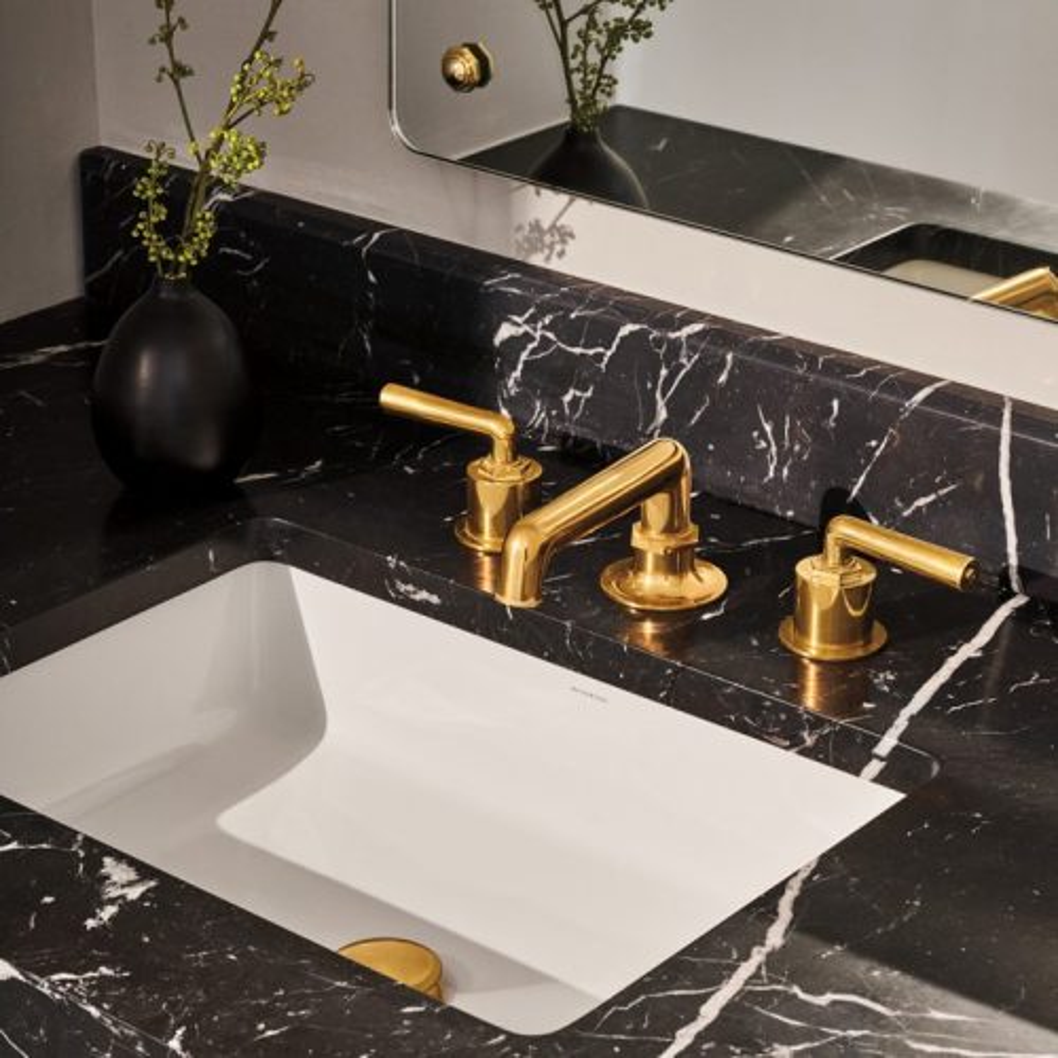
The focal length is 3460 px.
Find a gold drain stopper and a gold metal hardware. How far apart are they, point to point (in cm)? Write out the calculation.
Gold drain stopper: at (398, 963), depth ≈ 209.4 cm
Gold metal hardware: at (652, 536), depth ≈ 221.7 cm
Difference in the image plane ≈ 30.3 cm
Depth difference = 221.7 − 209.4 = 12.3 cm
Distance = √(difference in the image plane² + depth difference²) = √(30.3² + 12.3²) = 32.7 cm
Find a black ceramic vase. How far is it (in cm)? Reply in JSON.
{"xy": [174, 394], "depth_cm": 230.9}
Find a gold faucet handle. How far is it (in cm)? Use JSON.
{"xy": [853, 587], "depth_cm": 214.3}
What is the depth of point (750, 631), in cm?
219.7
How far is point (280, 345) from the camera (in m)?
2.583
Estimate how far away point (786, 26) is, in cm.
221.0
